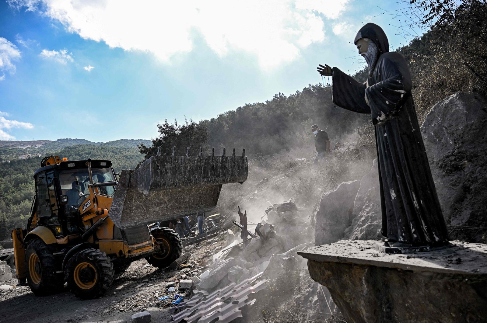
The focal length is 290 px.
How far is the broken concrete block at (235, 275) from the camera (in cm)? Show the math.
Edges: (236, 265), (236, 282)
True size ≈ 32.3 cm
Apparent size = 282 − 265 = 17 px
Distance = focal length × true size / apparent size = 290 × 32.3 / 17 = 551.0 cm
